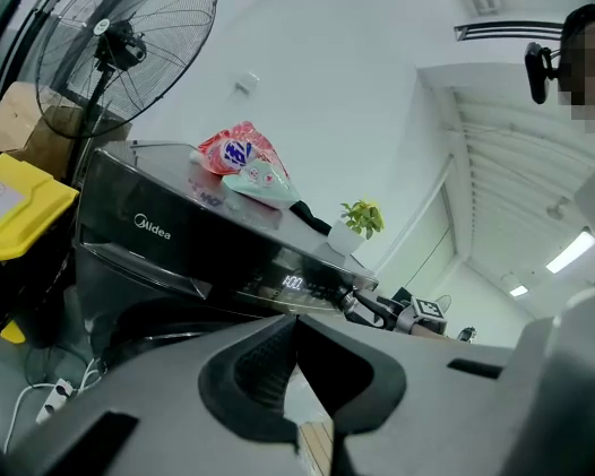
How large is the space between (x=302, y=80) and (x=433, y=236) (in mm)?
3132

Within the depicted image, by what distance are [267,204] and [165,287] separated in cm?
25.6

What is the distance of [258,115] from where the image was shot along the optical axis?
2.477ft

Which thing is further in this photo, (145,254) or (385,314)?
(385,314)

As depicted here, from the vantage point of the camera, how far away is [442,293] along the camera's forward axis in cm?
418.3

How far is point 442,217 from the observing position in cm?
241.6

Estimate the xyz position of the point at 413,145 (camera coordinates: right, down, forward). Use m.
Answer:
(1.037, -0.817, 1.237)

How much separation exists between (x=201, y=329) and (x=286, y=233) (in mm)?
193

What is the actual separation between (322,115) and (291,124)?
0.691 ft

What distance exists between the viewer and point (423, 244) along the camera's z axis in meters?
2.500

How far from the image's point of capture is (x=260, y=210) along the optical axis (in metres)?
0.306

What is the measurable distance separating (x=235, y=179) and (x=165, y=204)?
7.18 inches

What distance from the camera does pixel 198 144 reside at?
2.326 ft

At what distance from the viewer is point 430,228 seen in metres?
2.358

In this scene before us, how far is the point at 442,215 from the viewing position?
7.796 ft

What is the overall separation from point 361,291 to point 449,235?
4.064 metres

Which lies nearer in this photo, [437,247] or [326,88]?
[326,88]

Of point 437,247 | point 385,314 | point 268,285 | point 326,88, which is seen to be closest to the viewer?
point 268,285

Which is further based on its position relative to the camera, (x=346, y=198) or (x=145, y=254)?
(x=346, y=198)

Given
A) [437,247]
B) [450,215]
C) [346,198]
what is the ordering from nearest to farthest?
[346,198] < [450,215] < [437,247]

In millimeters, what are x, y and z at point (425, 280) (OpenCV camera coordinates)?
(3088, 1051, 3521)

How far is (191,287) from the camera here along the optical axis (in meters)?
0.205

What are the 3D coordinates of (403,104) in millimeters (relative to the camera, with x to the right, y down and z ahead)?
(837, -1037, 1000)
